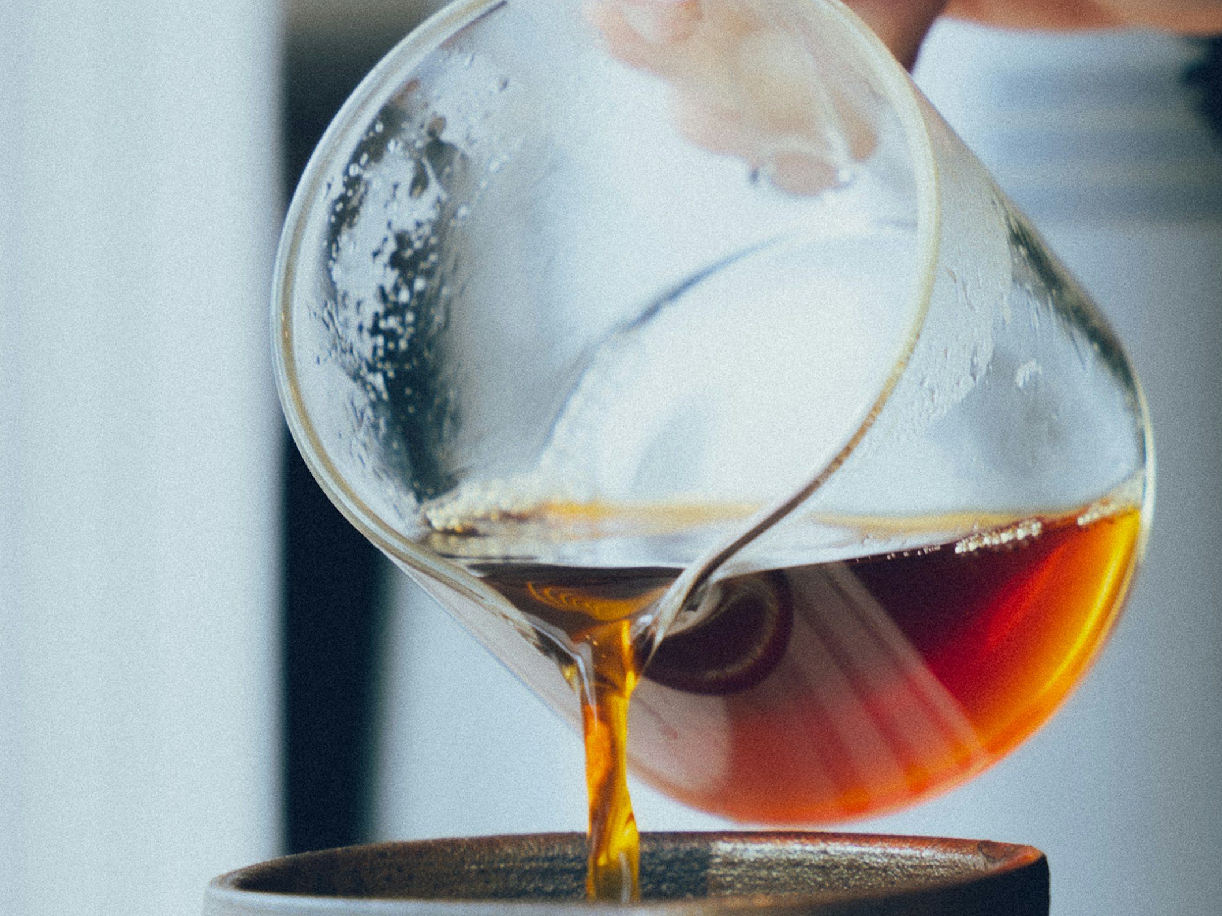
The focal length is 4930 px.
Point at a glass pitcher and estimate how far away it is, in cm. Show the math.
Location: (713, 379)
Endpoints: (414, 40), (1022, 738)
Apparent size = sqrt((1022 - 414)^2 + (738 - 40)^2) = 926 px
Real size ≈ 10.2 cm
Distance from the camera = focal length * real size / apparent size = 4930 * 10.2 / 926 = 54.3 cm
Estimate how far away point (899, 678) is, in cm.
54.8
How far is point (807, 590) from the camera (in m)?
0.54
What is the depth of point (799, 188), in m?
0.54
